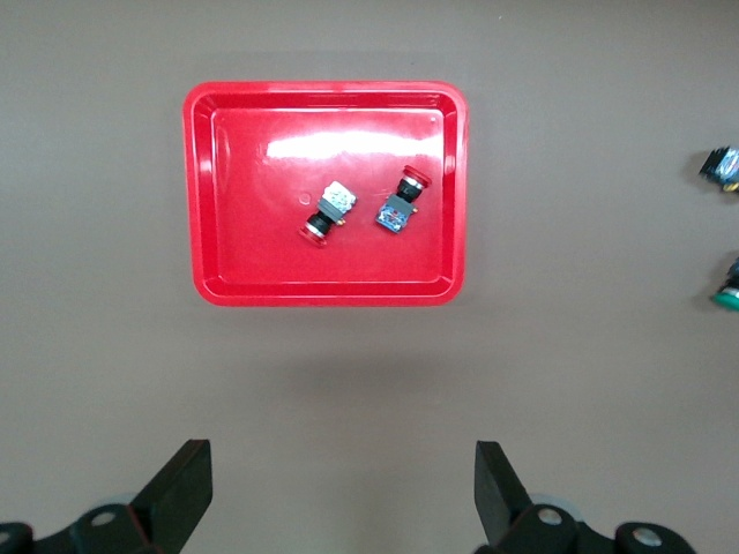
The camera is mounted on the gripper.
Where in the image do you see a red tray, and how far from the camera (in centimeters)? (254, 230), 56.7 centimeters
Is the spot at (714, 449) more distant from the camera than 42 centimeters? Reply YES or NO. YES
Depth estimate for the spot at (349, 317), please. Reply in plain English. Roughly 58.7 centimeters.
